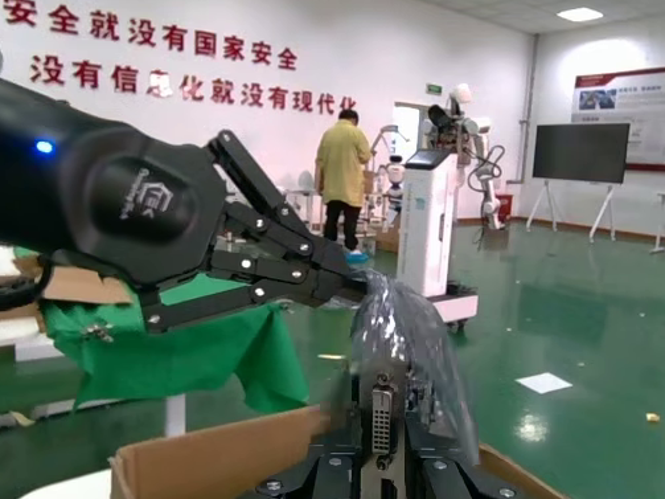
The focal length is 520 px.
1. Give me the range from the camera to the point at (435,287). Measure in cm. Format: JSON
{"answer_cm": 339.3}
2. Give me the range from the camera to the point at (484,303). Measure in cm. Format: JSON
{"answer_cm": 414.0}
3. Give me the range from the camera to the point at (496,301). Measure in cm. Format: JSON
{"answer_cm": 423.7}
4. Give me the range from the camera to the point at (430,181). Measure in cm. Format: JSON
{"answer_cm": 320.8}
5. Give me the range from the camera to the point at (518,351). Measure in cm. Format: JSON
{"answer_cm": 315.8}
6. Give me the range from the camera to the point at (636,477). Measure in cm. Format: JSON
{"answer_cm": 191.2}
